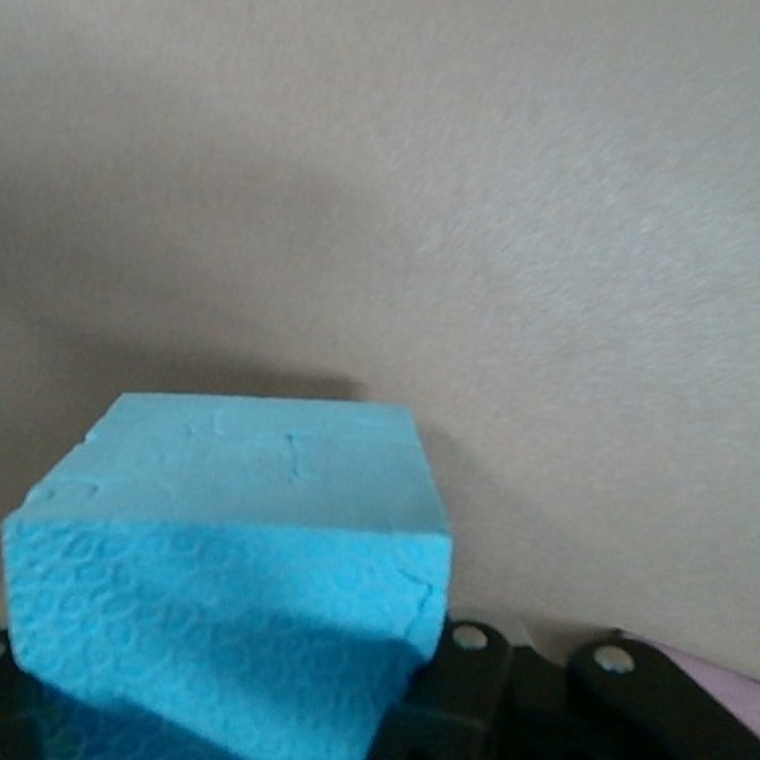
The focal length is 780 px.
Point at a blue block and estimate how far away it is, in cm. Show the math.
Position in the image: (226, 569)
Endpoints: (7, 577), (446, 577)
Span in pixels = 446 - 7 = 439 px
Real span ~ 5.8 cm
Distance = focal length * real span / span in pixels = 780 * 5.8 / 439 = 10.3 cm
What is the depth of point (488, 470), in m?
0.18
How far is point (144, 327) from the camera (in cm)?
17.9
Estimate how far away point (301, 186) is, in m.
0.18
